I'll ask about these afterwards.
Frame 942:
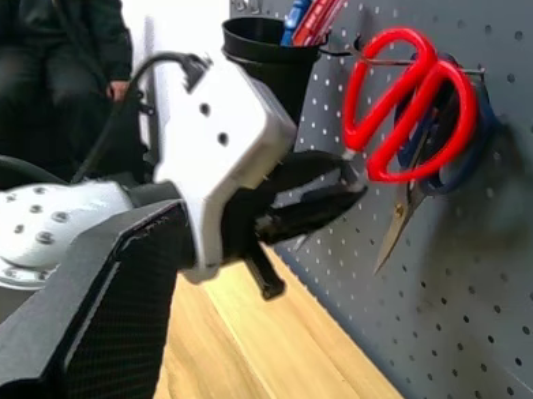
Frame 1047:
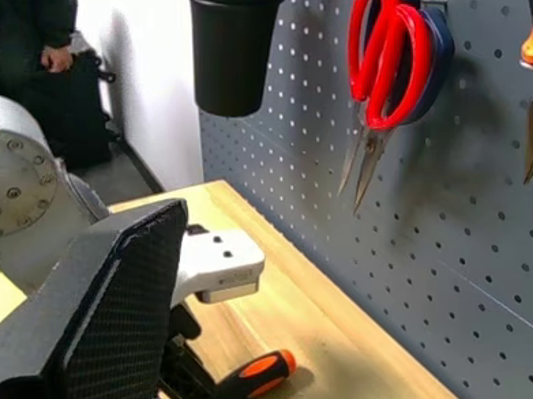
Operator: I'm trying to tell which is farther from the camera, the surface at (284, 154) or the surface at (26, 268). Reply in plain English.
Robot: Depth comparison of the surface at (284, 154) and the surface at (26, 268): the farther is the surface at (284, 154).
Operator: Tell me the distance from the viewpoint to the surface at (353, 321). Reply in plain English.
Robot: From the look of it, the surface at (353, 321) is 481mm from the camera.
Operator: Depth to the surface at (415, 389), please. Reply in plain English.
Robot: In this image, the depth of the surface at (415, 389) is roughly 411mm.
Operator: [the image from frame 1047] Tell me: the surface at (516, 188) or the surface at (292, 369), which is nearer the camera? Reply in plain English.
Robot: In the depth comparison of the surface at (516, 188) and the surface at (292, 369), the closer one is the surface at (516, 188).
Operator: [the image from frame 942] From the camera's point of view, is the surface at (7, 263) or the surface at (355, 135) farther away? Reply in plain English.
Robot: Of the two, the surface at (355, 135) and the surface at (7, 263), the farther is the surface at (355, 135).
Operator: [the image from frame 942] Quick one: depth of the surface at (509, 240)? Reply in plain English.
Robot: The surface at (509, 240) is at a depth of 324mm.
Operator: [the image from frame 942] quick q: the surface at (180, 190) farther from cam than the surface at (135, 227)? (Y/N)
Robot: Y
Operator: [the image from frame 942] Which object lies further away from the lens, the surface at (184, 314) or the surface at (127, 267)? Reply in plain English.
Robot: For the surface at (184, 314) versus the surface at (127, 267), the deeper object is the surface at (184, 314).
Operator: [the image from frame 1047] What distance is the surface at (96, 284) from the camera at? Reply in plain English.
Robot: The scene depth at the surface at (96, 284) is 72mm.
